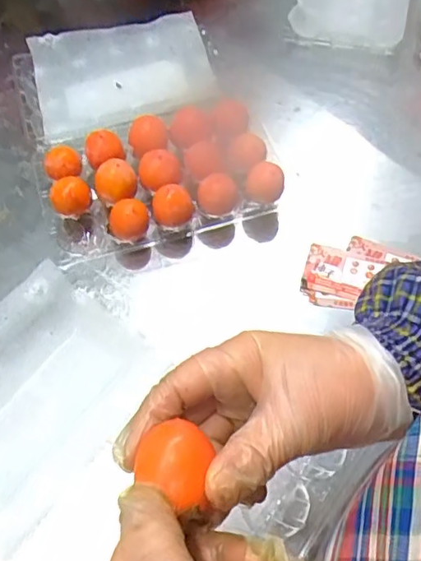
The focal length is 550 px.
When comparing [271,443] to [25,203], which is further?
[25,203]

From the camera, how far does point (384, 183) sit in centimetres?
56.7

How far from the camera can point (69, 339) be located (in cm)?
47.3

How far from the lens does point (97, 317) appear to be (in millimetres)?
489

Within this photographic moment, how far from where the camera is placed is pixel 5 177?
0.582 metres

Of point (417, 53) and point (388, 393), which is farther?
point (417, 53)

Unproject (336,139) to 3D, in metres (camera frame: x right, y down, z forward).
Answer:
(0.136, -0.152, 0.596)

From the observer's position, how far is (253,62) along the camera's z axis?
0.663 m

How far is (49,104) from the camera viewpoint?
24.25 inches

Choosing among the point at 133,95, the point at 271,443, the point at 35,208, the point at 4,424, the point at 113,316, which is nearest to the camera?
the point at 271,443

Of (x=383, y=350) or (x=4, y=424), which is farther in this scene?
(x=4, y=424)

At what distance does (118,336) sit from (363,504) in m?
0.294

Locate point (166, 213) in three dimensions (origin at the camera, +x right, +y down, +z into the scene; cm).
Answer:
(-4.0, -6.1, 50.4)

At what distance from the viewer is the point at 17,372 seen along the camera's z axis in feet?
1.470

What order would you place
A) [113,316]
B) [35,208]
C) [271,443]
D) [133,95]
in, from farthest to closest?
1. [133,95]
2. [35,208]
3. [113,316]
4. [271,443]

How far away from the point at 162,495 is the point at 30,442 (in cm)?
24.6

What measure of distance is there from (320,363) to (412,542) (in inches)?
3.27

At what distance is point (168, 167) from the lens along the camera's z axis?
0.521 m

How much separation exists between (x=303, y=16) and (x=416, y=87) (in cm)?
16.3

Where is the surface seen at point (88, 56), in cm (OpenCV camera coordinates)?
(-14.2, -26.1, 64.7)

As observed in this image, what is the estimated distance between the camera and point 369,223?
1.785 feet

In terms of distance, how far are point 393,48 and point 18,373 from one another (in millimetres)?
552

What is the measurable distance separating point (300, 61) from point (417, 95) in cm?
14.3
